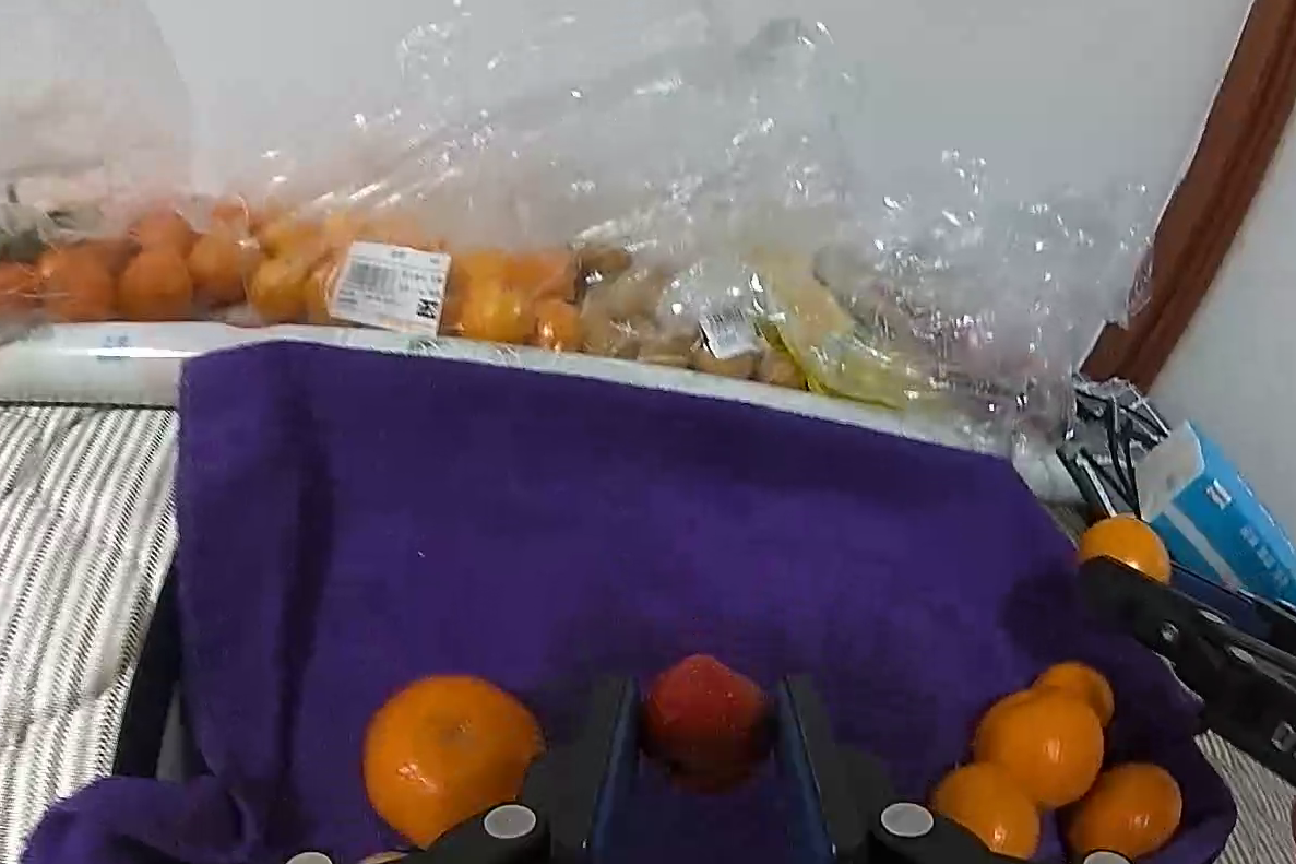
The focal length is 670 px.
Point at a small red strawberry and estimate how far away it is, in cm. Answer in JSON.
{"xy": [705, 718], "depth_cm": 11.2}
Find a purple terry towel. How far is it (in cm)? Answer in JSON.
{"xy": [553, 529], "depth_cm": 21.9}
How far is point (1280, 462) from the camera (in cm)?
44.1
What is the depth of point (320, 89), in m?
0.23
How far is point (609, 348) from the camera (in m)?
0.28
